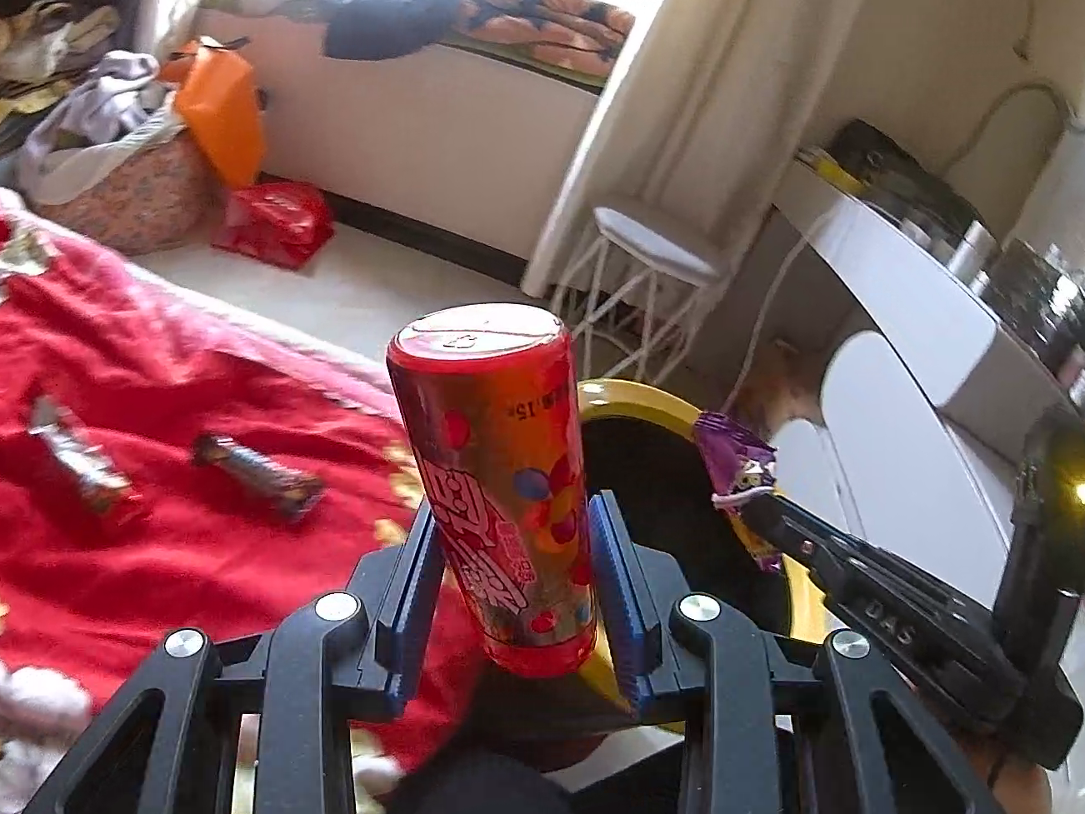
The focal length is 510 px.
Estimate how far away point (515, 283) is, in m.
1.60
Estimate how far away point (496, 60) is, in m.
1.19
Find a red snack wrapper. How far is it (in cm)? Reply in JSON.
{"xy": [272, 222], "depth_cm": 127.9}
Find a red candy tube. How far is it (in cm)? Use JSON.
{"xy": [485, 377], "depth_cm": 8.0}
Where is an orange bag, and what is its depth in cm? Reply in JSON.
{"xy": [217, 83], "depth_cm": 103.6}
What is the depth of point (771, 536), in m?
0.20
